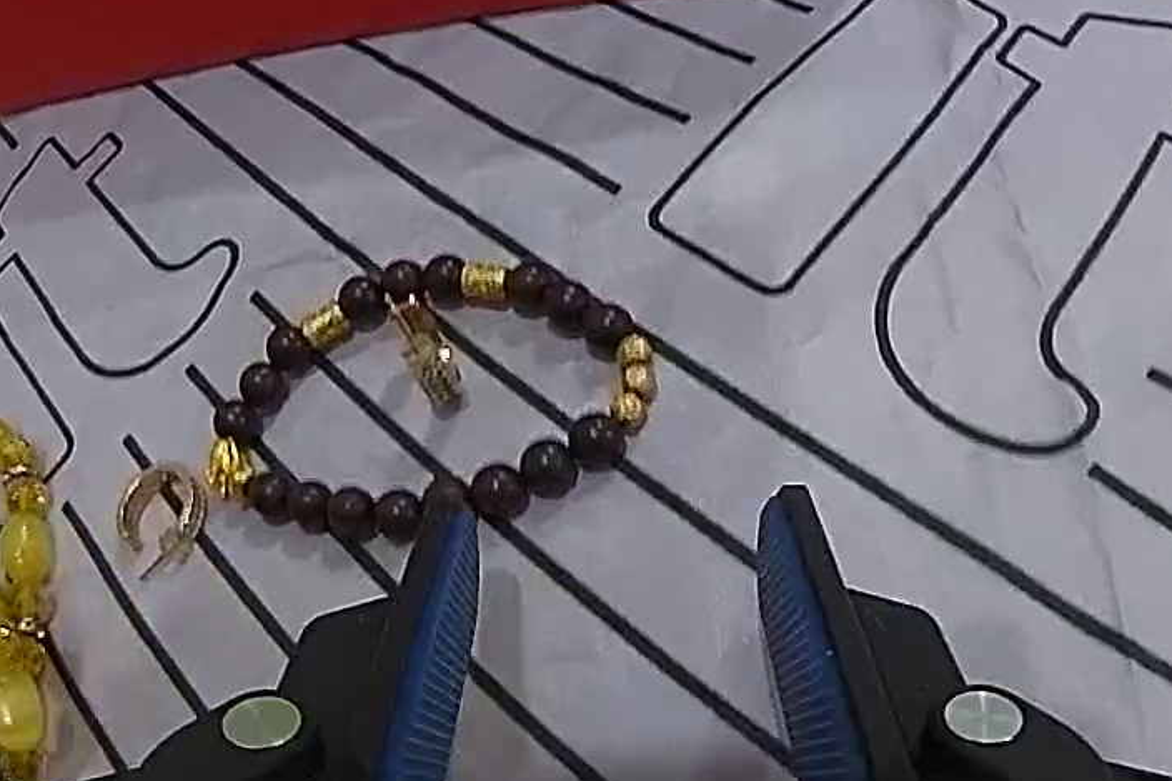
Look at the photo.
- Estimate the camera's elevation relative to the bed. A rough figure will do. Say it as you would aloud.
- one hundred thirty-five millimetres
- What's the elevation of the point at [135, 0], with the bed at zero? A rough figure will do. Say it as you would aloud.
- twenty-seven millimetres
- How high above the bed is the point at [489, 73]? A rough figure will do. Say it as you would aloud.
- zero millimetres
